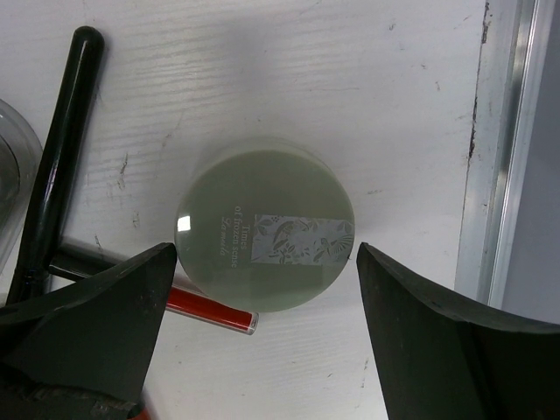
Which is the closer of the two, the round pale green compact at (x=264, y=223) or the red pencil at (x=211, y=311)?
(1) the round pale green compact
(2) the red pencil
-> 1
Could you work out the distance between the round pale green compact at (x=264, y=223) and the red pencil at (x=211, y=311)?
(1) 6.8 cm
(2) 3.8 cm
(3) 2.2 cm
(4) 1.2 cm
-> 1
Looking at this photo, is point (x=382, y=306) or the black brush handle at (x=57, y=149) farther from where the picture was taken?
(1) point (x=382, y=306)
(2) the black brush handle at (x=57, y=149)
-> 2
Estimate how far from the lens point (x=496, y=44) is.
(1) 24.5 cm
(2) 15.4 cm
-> 2
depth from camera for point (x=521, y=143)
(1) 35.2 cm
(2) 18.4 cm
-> 2
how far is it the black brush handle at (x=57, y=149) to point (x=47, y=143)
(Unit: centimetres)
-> 0.4 cm
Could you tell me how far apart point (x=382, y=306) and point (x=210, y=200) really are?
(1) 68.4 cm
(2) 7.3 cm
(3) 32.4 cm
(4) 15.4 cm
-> 2
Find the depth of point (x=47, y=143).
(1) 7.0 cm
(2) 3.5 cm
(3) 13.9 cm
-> 3
